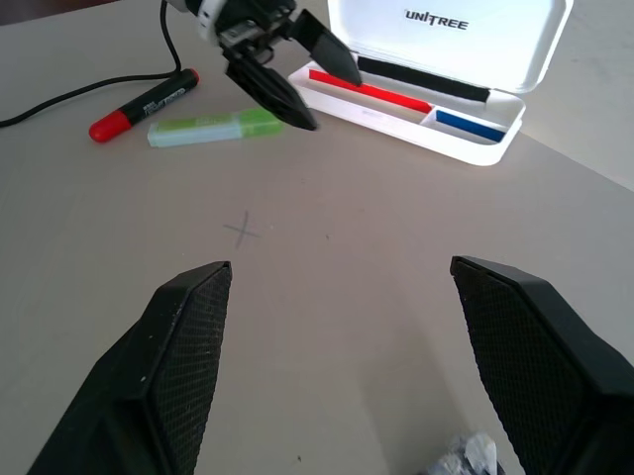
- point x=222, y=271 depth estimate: 10 cm.
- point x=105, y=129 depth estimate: 32 cm.
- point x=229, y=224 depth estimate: 26 cm.
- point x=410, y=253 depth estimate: 24 cm.
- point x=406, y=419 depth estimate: 17 cm.
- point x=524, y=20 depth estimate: 28 cm.
